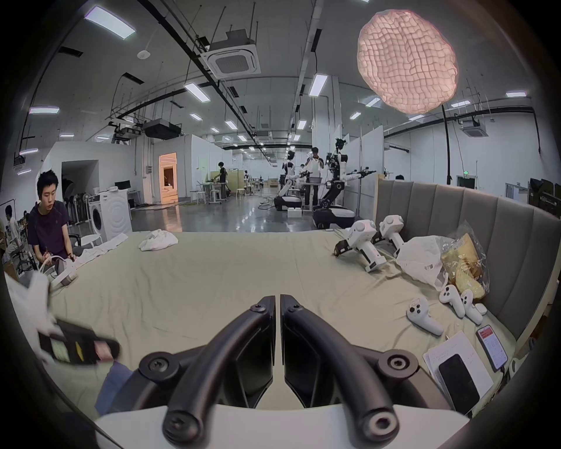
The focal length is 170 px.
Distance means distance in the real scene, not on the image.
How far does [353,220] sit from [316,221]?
0.62m

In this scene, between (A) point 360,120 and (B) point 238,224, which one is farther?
(A) point 360,120

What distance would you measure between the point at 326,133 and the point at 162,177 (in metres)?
7.17

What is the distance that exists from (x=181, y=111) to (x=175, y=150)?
1.82 meters

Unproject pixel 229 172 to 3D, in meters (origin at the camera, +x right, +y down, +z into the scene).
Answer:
(-2.153, -2.207, 6.547)

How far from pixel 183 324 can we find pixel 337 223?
254.7 cm

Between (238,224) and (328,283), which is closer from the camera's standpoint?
(328,283)

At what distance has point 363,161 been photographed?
9.719ft

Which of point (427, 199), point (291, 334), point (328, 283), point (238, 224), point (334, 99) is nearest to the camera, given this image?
point (291, 334)

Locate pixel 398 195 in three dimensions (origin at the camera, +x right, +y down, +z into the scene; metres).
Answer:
(0.667, -0.169, 0.785)

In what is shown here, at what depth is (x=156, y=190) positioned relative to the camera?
237.41 inches

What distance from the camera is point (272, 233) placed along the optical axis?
102.9 cm

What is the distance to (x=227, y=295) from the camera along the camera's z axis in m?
0.46

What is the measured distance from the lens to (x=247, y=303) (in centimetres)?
42.8

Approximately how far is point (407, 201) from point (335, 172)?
2.00 m

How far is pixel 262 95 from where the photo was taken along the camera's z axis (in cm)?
556.0

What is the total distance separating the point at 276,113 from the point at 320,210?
253.81 inches

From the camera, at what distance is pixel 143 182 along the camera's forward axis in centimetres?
535.1

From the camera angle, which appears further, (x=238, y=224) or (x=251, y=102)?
(x=251, y=102)

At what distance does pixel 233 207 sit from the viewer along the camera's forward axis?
16.039 feet

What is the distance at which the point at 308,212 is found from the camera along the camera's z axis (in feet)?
13.03

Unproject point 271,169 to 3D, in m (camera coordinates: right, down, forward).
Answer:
(-0.429, -2.428, 7.003)

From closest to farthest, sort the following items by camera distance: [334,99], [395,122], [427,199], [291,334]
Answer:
1. [291,334]
2. [427,199]
3. [334,99]
4. [395,122]
